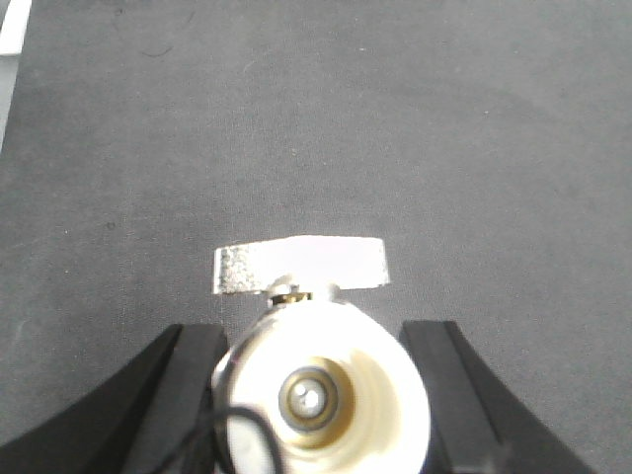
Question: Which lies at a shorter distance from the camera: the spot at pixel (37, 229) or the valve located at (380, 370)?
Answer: the valve located at (380, 370)

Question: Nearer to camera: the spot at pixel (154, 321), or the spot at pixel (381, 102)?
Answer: the spot at pixel (154, 321)

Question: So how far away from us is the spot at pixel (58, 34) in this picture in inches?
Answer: about 25.7 inches

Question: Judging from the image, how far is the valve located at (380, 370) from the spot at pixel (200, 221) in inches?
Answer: about 17.6 inches

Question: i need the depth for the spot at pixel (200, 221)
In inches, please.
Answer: about 20.5 inches

